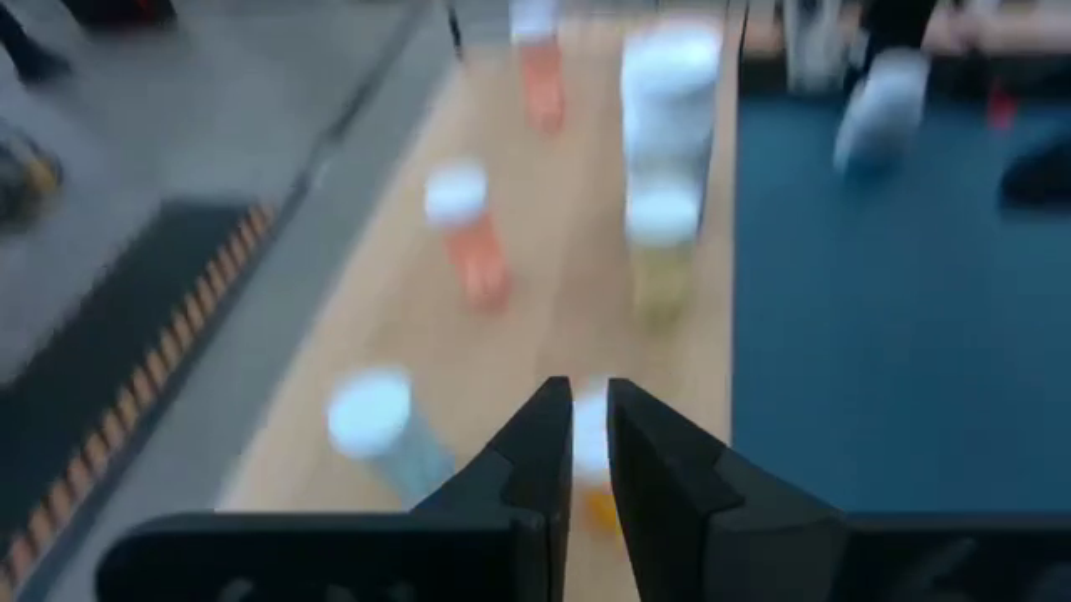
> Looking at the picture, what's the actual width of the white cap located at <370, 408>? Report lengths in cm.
2.6 centimetres
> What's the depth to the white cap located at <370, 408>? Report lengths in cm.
16.3 centimetres
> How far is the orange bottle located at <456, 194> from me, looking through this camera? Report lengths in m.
0.216 metres
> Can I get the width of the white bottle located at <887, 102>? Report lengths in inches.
2.1 inches
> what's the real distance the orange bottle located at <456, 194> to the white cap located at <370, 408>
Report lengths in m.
0.094 metres
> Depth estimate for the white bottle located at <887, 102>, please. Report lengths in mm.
424 millimetres
